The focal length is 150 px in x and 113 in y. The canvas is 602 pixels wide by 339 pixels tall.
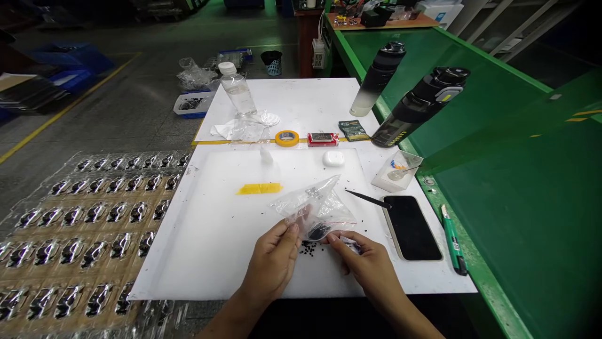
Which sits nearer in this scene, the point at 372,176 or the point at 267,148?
the point at 372,176

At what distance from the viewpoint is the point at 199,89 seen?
176.0 centimetres

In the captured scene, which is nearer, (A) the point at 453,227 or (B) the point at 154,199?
(A) the point at 453,227

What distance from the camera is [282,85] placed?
0.62 meters

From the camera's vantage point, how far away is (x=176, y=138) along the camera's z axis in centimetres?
159.5

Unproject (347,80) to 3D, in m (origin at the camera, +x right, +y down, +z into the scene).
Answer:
(0.221, -0.502, 0.626)

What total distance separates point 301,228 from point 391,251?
206mm

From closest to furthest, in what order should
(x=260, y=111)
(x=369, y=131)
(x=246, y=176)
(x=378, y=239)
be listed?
(x=378, y=239)
(x=246, y=176)
(x=369, y=131)
(x=260, y=111)

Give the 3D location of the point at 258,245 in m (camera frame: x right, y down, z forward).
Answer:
(-0.050, 0.139, 0.200)

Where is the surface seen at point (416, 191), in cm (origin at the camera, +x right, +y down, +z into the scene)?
(29.2, 7.1, 35.4)

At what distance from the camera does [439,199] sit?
0.34m

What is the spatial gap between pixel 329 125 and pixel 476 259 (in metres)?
0.53

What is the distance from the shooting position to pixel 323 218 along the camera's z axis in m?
0.30

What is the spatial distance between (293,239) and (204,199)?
0.25 m

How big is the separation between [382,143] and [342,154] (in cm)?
14.1

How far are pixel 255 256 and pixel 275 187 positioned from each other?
184 mm

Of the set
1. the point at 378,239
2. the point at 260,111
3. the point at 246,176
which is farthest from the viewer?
the point at 260,111

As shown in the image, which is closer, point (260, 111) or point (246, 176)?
point (246, 176)

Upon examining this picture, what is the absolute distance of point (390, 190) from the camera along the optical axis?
355 mm

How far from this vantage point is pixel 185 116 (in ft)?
5.45

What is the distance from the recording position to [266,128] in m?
0.48

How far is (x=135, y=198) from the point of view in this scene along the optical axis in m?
0.43

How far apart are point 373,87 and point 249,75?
2.24m
